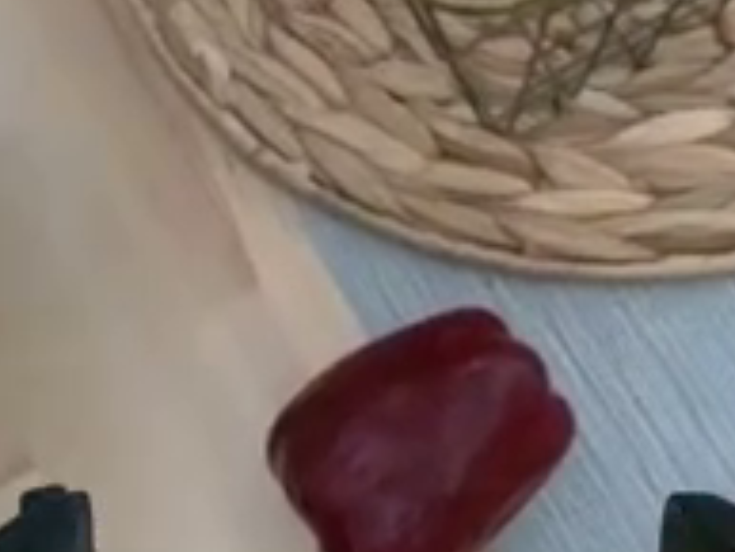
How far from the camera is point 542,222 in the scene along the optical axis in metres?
0.398

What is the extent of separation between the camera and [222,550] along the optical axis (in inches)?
15.07

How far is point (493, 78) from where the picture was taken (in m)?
0.417

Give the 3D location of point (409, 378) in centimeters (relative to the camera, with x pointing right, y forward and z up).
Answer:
(1.1, 33.9, -2.9)

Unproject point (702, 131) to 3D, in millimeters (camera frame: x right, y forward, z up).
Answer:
(106, 405, 46)

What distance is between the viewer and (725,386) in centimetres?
38.9

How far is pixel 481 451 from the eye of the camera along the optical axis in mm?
331

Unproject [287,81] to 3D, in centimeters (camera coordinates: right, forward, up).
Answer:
(-2.8, 42.2, 6.6)

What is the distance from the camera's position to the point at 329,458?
0.329 metres

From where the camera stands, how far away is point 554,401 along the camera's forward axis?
1.133ft

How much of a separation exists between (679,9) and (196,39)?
16.2cm

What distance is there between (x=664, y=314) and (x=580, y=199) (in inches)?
1.77

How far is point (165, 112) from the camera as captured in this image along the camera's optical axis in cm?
43.4

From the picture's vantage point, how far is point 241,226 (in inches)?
16.43
